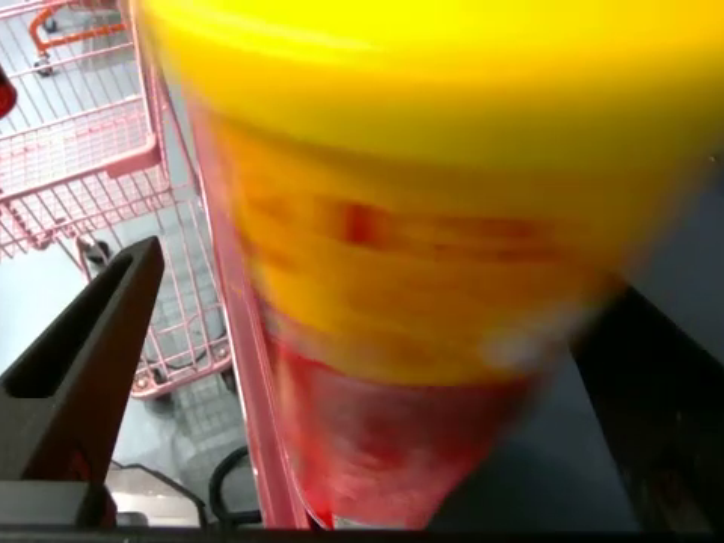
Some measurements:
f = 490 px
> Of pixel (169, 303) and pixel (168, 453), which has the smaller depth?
pixel (168, 453)
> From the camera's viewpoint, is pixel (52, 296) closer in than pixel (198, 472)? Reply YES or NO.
NO
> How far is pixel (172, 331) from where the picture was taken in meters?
1.28
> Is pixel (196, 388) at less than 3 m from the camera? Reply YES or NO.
YES
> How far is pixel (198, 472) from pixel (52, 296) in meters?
0.67
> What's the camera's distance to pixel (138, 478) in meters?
0.85
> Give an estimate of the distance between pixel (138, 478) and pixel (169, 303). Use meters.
0.57
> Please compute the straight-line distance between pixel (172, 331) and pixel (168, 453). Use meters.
0.31
